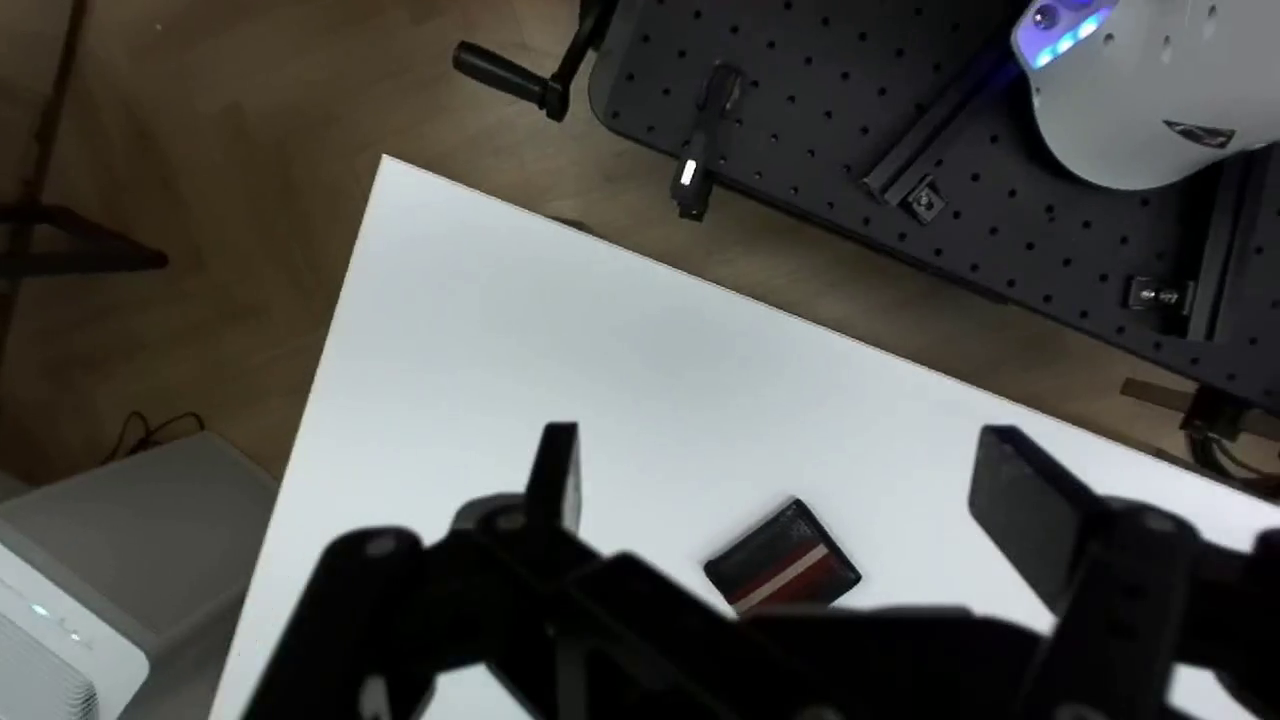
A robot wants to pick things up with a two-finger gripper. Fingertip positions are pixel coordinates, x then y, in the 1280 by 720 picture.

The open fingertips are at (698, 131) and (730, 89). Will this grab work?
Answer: No

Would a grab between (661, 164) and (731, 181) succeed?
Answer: Yes

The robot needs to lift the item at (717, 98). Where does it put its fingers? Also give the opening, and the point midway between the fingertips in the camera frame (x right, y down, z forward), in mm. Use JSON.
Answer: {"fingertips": [[657, 147], [741, 165]], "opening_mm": 67, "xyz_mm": [44, -162, 573]}

